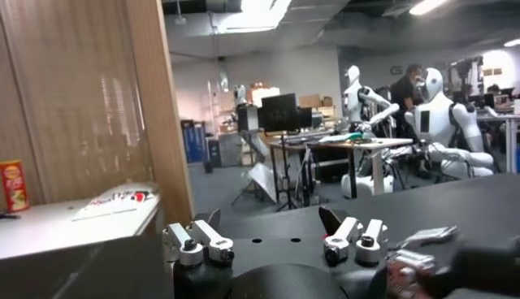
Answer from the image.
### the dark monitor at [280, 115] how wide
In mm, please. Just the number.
330

